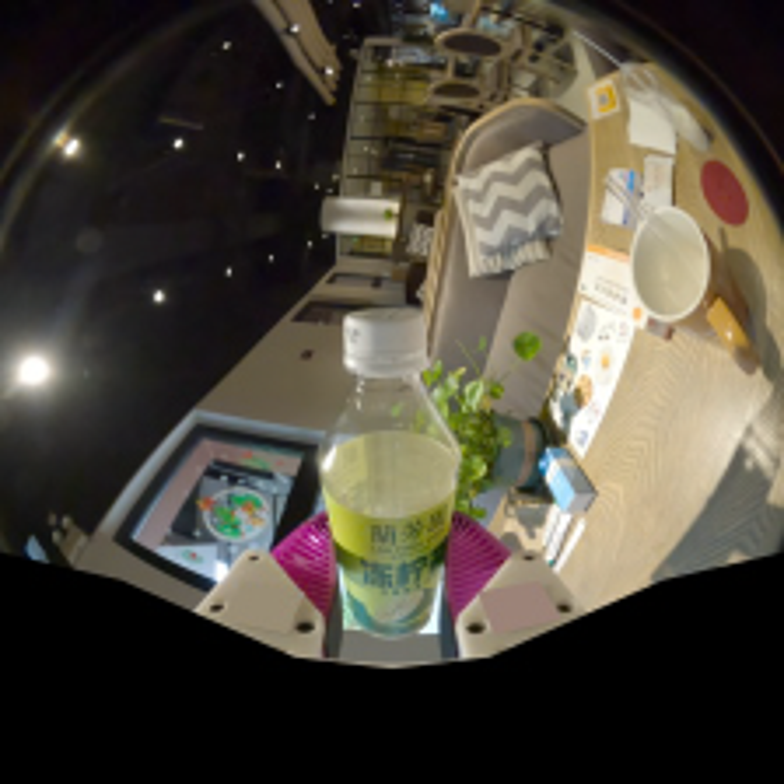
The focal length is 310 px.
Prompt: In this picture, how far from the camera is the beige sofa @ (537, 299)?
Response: 0.998 meters

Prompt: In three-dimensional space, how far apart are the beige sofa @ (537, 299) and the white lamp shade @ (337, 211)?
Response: 4.537 meters

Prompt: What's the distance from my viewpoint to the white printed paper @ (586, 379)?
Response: 0.399 meters

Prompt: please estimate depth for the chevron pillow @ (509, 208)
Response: 0.891 meters

